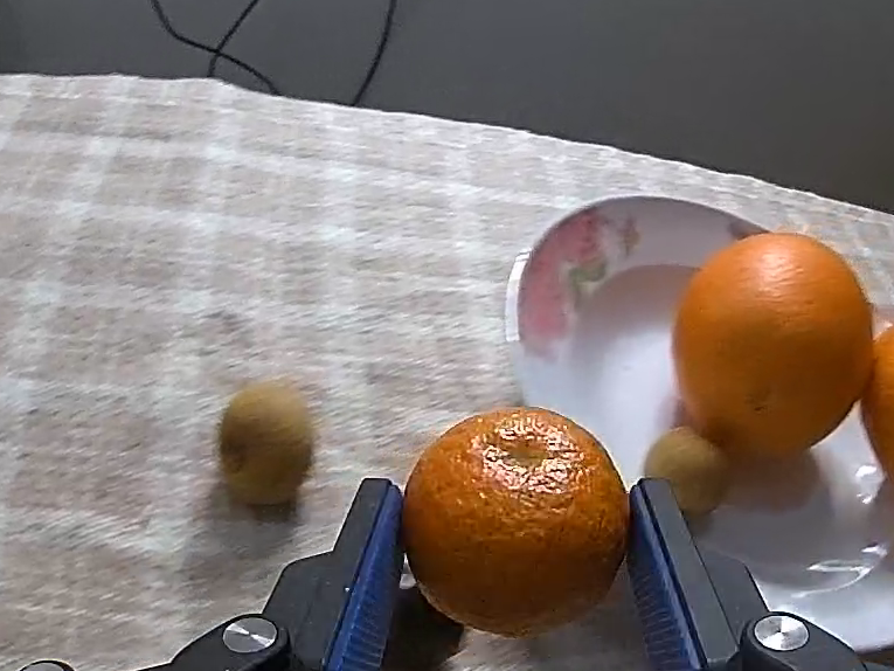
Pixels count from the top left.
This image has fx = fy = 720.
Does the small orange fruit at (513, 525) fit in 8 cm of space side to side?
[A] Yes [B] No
A
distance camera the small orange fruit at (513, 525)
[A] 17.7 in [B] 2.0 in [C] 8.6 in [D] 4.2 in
D
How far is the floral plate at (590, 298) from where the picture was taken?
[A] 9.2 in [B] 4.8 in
A
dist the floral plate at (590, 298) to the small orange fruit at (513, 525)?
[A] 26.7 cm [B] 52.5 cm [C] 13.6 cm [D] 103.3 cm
C
